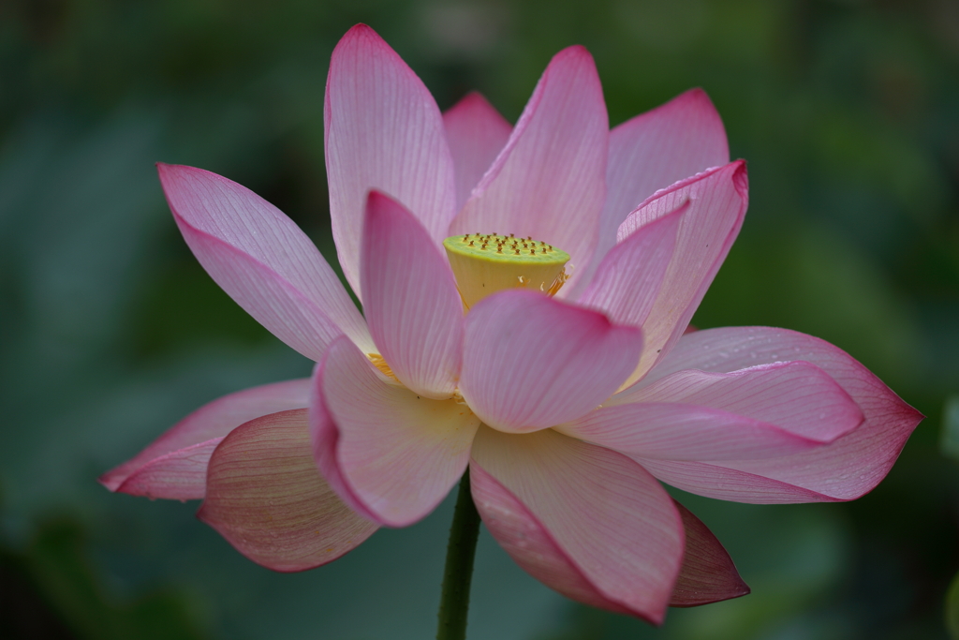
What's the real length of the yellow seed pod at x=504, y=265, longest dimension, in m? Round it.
about 0.03 m
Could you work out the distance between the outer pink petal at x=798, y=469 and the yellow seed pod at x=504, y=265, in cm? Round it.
about 9 cm
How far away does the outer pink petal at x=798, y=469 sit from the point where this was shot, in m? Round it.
about 0.34 m
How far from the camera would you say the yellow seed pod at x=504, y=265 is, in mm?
about 358 mm
